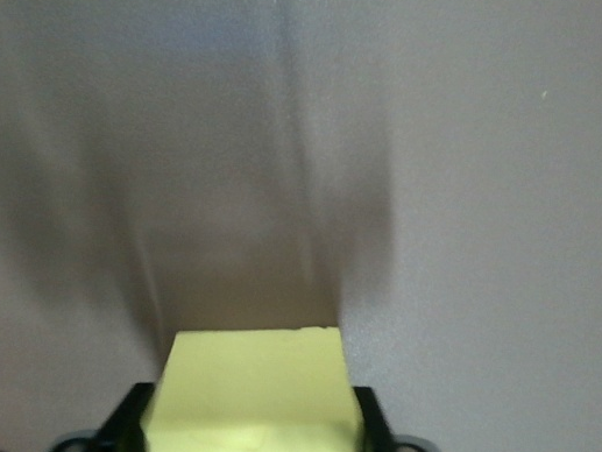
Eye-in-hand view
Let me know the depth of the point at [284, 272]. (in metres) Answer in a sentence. In camera coordinates, the point at [284, 272] has a depth of 0.171 metres.
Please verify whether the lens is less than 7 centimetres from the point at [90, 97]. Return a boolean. False
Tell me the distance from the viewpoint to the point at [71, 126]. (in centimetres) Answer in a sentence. The point at [71, 126] appears at a camera distance of 15.3 centimetres.
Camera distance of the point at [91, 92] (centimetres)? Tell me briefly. The point at [91, 92] sits 15.1 centimetres from the camera.
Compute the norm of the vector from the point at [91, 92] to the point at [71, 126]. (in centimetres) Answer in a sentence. A string stretched from the point at [91, 92] to the point at [71, 126] would measure 1.4 centimetres.
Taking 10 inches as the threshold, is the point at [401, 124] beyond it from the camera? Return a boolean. False
